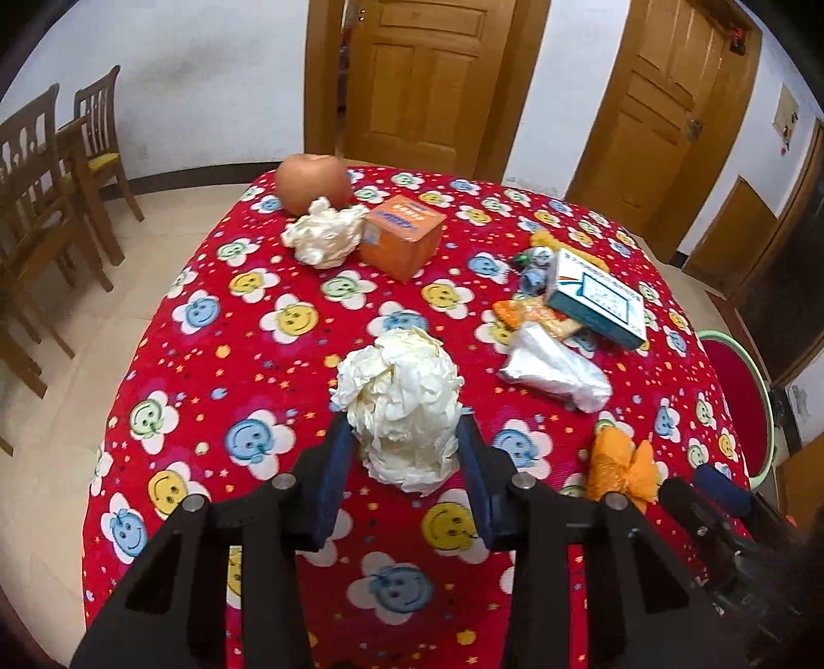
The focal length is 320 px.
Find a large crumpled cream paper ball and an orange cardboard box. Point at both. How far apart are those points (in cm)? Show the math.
Large crumpled cream paper ball: pixel (399, 404), depth ≈ 10.3 cm
Orange cardboard box: pixel (401, 237), depth ≈ 20.3 cm
Offset in the image plane ≈ 8.9 cm
Depth offset = 20.3 − 10.3 = 10.0 cm
Total distance = √(offset in the image plane² + depth offset²) = √(8.9² + 10.0²) = 13.4 cm
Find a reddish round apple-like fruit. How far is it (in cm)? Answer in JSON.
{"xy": [311, 180], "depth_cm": 24.6}
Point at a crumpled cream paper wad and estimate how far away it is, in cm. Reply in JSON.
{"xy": [324, 237], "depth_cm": 19.9}
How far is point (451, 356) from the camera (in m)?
0.199
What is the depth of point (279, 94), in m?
1.020
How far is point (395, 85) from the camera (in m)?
1.242
